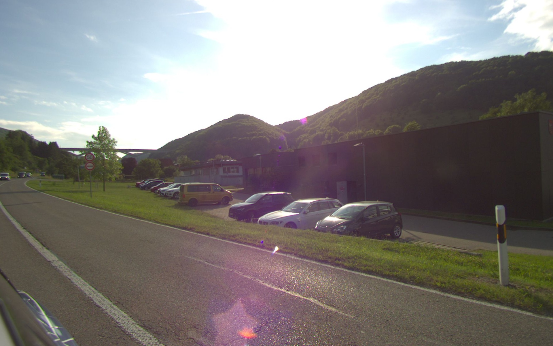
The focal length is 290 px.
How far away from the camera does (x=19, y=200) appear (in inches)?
694

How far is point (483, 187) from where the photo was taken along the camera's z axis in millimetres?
17309

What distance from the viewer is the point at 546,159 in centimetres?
1500

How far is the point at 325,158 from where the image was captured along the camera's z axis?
29016 millimetres

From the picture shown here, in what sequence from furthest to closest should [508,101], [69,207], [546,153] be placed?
[508,101] → [546,153] → [69,207]

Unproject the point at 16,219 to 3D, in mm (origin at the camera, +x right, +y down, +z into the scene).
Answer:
(-8764, 1593, 9838)

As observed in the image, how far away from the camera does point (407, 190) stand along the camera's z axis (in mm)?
21534

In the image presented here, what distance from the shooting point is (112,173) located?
35757mm

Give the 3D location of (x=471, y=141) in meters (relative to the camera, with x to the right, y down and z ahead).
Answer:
(12.33, -1.81, 17.74)

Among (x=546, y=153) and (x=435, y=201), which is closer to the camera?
(x=546, y=153)

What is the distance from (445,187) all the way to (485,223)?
16.1ft

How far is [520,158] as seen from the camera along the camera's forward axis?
1572 centimetres

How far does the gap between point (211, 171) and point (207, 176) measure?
275 centimetres

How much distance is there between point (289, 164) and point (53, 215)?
95.6 ft

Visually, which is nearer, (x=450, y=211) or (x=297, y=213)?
(x=297, y=213)

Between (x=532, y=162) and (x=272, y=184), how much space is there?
76.5 ft

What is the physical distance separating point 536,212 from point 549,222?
3.30 feet

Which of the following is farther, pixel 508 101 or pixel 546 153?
pixel 508 101

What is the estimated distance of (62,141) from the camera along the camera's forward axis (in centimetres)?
1927

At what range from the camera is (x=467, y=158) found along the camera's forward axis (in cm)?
1799

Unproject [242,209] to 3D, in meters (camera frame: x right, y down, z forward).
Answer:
(-1.67, 2.07, 16.33)

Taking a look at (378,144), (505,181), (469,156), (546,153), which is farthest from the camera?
(378,144)

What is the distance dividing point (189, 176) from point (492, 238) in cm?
7519
